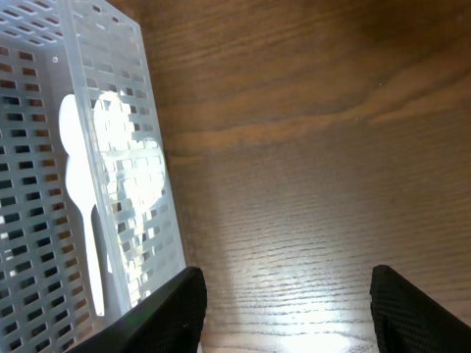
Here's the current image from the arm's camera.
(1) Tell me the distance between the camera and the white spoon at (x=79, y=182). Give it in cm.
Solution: Roughly 29.1 cm from the viewpoint.
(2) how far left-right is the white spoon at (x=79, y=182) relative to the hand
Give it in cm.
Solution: That's 18.8 cm to the left.
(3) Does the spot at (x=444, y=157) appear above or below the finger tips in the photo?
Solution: In the photo, the spot at (x=444, y=157) is above the finger tips.
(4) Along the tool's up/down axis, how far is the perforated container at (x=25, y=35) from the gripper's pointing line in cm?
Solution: Shift 6.8 cm up to line up.
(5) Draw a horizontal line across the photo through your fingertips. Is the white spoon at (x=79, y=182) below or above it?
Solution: In the photo, the white spoon at (x=79, y=182) is above the fingertips.
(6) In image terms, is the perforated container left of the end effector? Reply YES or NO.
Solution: YES
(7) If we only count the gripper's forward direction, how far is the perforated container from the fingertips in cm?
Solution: Roughly 21.5 cm ahead of the tips.
